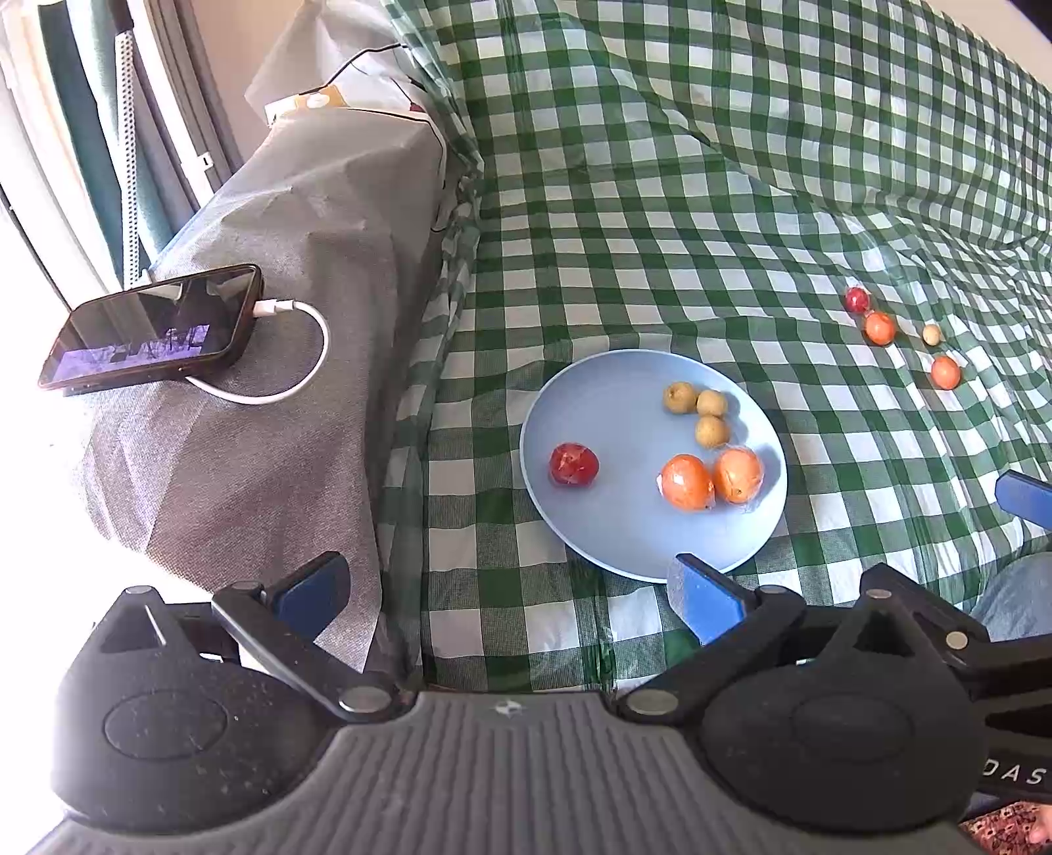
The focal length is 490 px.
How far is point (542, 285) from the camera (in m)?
0.474
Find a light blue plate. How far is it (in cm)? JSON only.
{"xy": [604, 402], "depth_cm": 37.6}
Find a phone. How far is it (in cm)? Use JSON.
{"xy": [188, 325], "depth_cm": 21.6}
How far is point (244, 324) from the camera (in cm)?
21.9
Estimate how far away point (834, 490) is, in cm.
32.8
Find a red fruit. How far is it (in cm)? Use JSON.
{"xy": [575, 464], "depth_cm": 32.2}
